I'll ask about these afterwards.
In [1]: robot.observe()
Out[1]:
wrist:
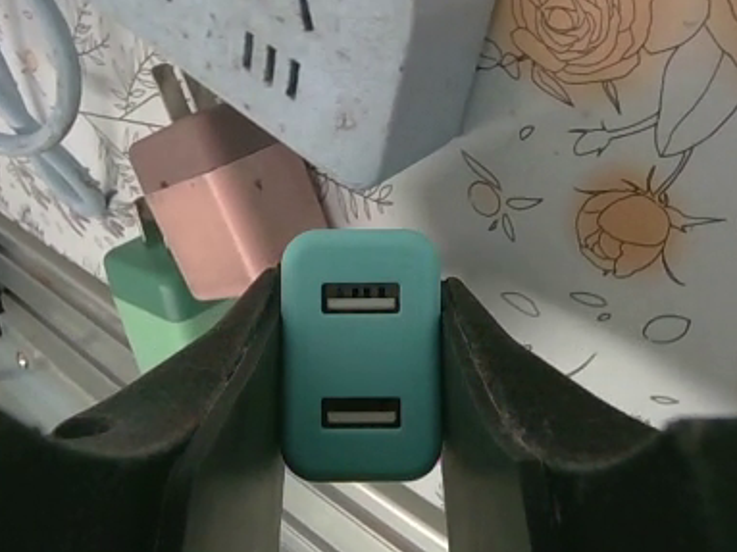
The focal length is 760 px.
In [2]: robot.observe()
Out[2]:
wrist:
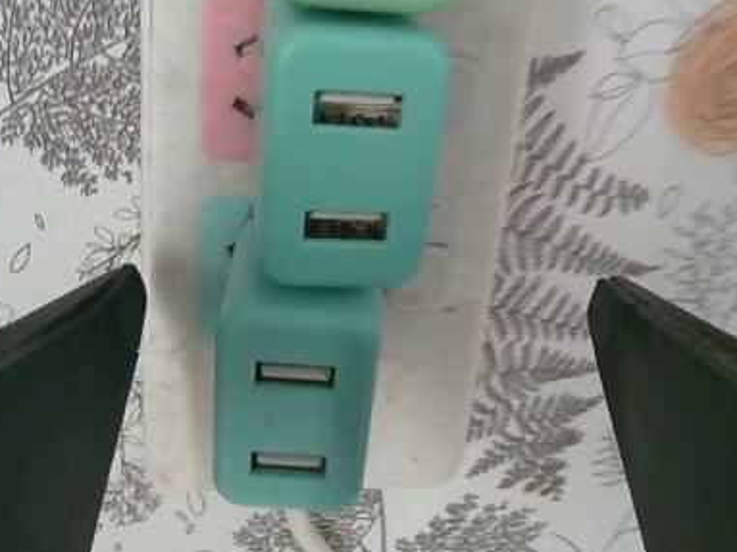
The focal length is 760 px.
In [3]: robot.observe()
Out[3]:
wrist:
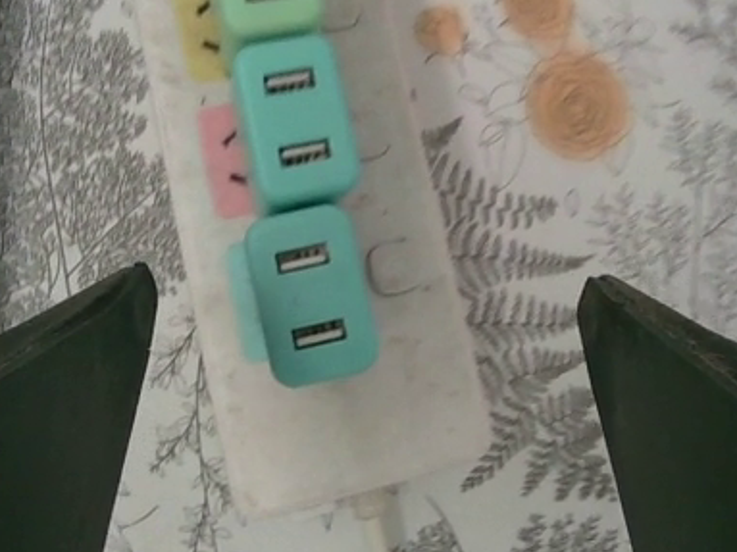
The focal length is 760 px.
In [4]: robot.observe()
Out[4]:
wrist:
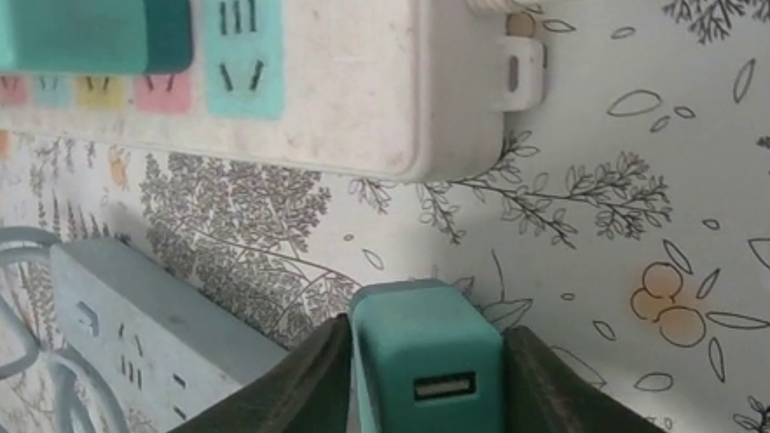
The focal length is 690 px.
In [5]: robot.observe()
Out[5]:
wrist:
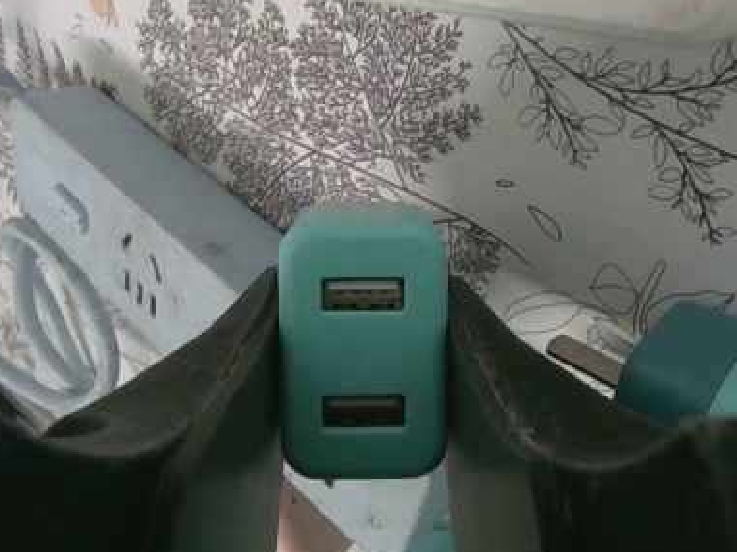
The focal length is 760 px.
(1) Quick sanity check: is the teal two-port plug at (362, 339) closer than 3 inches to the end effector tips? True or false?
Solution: true
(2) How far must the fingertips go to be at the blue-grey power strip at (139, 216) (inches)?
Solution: about 3.1 inches
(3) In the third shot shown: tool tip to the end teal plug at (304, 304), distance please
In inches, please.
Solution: about 1.2 inches
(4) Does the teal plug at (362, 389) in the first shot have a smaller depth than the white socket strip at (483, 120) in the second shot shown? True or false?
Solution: true
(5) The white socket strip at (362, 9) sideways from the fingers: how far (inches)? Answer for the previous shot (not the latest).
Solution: left: 0.5 inches
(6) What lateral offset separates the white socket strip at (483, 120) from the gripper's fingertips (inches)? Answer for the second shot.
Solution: right: 1.0 inches
